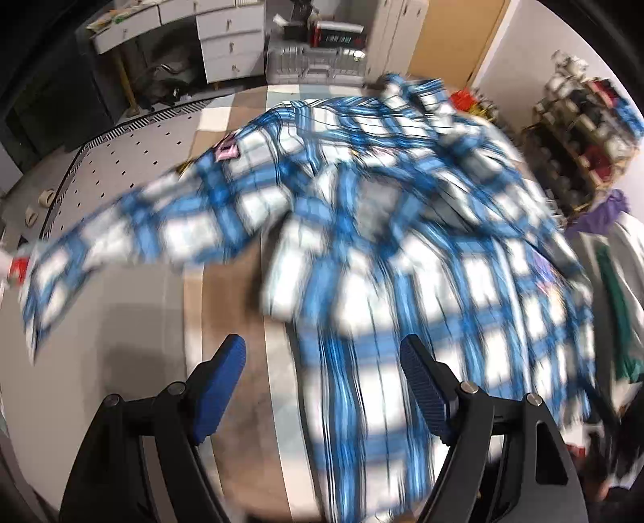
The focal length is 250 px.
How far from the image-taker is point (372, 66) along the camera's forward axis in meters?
0.89

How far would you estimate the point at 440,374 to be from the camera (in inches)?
2.90

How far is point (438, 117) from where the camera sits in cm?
22.1

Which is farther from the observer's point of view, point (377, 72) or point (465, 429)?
point (377, 72)

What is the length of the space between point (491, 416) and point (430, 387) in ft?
0.08

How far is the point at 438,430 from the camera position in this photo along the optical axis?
62mm

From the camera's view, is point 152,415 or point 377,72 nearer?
point 152,415

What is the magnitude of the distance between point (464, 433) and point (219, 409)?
7.9 centimetres

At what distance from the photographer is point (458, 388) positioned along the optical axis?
6.6cm

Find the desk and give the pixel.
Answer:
(133, 290)

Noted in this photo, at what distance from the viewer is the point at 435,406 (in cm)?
6.7

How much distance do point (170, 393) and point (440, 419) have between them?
0.286 ft

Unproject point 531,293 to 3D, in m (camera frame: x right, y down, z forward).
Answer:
(0.169, 0.015, 0.145)

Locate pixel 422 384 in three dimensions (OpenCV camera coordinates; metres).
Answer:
(0.037, 0.040, 0.079)

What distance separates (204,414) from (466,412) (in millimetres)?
80

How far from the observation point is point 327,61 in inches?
27.91

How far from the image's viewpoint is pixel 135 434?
5.0 centimetres
